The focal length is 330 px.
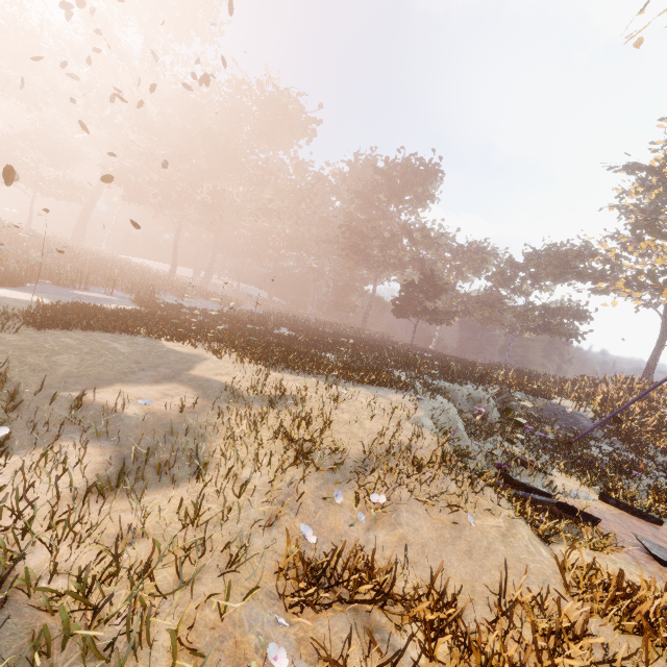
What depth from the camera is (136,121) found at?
36531mm

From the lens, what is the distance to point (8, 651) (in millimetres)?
2207

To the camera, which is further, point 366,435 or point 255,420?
point 366,435

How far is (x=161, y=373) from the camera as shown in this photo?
834 centimetres

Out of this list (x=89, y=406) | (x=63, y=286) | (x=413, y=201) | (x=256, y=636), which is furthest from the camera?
(x=413, y=201)

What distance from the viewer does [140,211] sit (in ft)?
217

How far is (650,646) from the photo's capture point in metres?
3.58

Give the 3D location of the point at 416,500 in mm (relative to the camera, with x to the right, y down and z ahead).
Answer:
(1357, 2739, 5461)

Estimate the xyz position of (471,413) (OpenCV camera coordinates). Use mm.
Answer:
(6340, 3661, 15312)

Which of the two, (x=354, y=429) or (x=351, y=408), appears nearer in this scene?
(x=354, y=429)

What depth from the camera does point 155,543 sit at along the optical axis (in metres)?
3.03

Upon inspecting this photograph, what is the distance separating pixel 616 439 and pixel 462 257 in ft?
143

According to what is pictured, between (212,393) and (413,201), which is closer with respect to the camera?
(212,393)

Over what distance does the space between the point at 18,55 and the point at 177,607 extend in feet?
161

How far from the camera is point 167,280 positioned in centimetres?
4069

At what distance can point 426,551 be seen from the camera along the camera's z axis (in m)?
4.64

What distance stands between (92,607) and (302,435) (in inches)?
163

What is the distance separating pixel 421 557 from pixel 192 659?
3089mm

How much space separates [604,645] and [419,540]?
82.8 inches

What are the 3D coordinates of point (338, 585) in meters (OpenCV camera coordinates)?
(0.05, 2.79, 3.70)

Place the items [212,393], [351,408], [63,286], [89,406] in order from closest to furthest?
[89,406]
[212,393]
[351,408]
[63,286]

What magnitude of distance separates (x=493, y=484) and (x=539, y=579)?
2.42 metres

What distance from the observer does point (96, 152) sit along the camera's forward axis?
2388 inches
